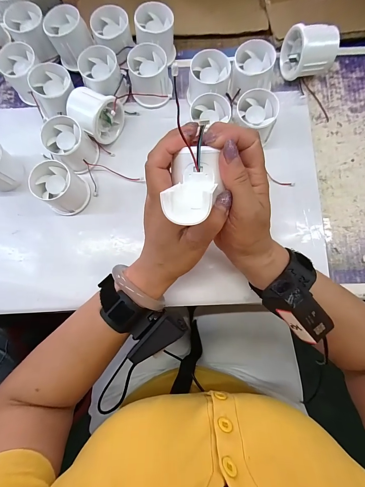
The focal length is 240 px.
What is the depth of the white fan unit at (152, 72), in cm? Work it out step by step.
Opposite edges: (144, 42), (156, 108)
Real span ~ 9.2 cm
Span in the image = sqrt((156 - 144)**2 + (108 - 42)**2) = 67 px
Distance from the camera = focal length * real span / span in the image = 240 * 9.2 / 67 = 33.0 cm
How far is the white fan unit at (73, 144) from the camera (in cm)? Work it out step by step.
Opposite edges: (43, 123), (87, 170)
Real span ~ 8.5 cm
Span in the image = sqrt((87 - 43)**2 + (170 - 123)**2) = 64 px
Distance from the camera = focal length * real span / span in the image = 240 * 8.5 / 64 = 31.9 cm
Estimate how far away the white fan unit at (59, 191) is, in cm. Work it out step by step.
Opposite edges: (33, 168), (85, 207)
Real span ~ 8.4 cm
Span in the image = sqrt((85 - 33)**2 + (207 - 168)**2) = 65 px
Distance from the camera = focal length * real span / span in the image = 240 * 8.4 / 65 = 31.0 cm
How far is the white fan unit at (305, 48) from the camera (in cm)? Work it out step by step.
Opposite edges: (280, 52), (338, 52)
Real span ~ 7.7 cm
Span in the image = 338 - 280 = 58 px
Distance from the camera = focal length * real span / span in the image = 240 * 7.7 / 58 = 31.9 cm
